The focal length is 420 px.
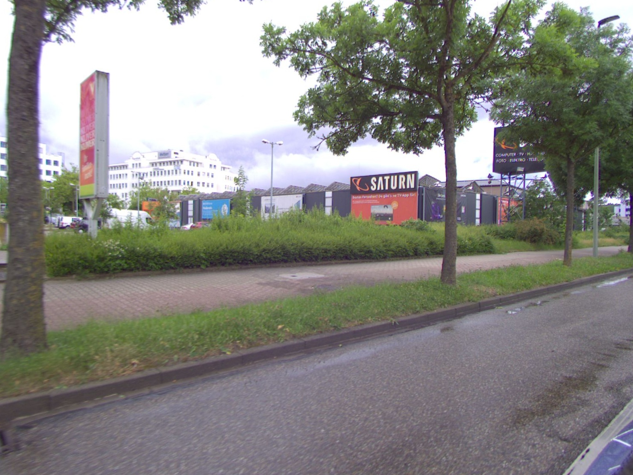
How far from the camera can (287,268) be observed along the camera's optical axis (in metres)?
12.9

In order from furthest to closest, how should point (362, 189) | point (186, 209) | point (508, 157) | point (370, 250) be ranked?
1. point (186, 209)
2. point (362, 189)
3. point (508, 157)
4. point (370, 250)

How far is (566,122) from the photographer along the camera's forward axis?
15.7 m

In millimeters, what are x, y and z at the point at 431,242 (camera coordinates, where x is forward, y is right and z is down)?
(20266, 5360, 223)

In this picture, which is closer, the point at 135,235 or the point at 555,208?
the point at 135,235

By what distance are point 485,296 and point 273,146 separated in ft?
61.9

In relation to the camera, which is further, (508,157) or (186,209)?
(186,209)

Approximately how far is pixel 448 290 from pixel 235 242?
21.0 ft

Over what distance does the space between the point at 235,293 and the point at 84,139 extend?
5.95 meters

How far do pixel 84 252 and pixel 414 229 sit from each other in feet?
50.3

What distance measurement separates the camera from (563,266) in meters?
15.1

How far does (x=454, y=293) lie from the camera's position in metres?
9.07

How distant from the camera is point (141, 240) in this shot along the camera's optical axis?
35.8ft

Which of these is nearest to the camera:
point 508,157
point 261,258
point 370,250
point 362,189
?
point 261,258

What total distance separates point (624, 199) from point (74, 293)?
124 feet

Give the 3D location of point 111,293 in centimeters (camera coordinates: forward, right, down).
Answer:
(798, -399, 105)

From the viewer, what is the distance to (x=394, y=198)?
39.3m

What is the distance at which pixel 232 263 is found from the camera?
12.7 m

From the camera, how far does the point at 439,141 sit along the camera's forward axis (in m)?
12.2

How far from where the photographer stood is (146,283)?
9171 mm

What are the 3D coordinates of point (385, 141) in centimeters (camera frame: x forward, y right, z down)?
(1295, 208, -281)

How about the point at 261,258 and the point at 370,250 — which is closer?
the point at 261,258

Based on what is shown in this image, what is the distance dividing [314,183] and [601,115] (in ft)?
123
